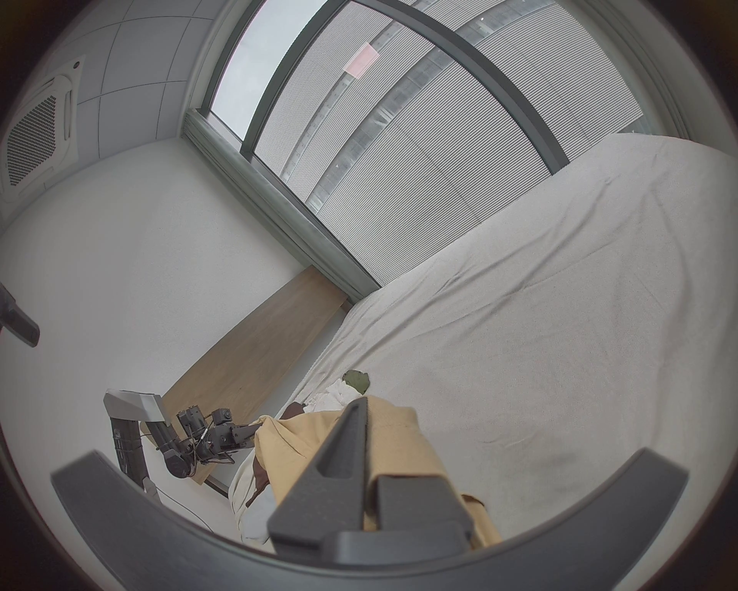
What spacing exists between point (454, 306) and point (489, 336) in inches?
7.21

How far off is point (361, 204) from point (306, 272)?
0.637 meters

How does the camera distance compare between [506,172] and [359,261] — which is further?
[359,261]

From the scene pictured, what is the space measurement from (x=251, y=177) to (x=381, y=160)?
3.116 ft

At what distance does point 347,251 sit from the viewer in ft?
4.913

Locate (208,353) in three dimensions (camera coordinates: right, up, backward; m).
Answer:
(-0.824, -0.290, -0.832)

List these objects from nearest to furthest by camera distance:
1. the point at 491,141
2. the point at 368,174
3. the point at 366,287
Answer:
the point at 491,141
the point at 368,174
the point at 366,287

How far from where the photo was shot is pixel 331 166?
3.881 feet

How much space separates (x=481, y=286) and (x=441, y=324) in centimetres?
15.3

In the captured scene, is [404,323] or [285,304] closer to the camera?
[404,323]

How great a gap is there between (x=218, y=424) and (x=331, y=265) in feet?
4.025

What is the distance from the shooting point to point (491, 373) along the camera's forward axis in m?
0.294

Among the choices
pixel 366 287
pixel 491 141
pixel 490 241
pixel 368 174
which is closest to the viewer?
pixel 490 241

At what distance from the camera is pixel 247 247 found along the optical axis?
51.23 inches

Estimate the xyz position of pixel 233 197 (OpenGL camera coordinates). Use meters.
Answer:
(-1.133, 0.826, -1.369)

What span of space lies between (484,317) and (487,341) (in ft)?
0.250

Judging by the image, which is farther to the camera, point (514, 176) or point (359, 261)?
point (359, 261)

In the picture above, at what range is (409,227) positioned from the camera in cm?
121.2

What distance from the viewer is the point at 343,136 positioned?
3.405ft

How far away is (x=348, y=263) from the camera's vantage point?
140.1cm

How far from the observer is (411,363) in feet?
1.626

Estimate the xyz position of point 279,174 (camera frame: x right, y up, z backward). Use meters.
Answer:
(-0.710, 0.970, -1.360)

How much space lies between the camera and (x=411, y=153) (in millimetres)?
967
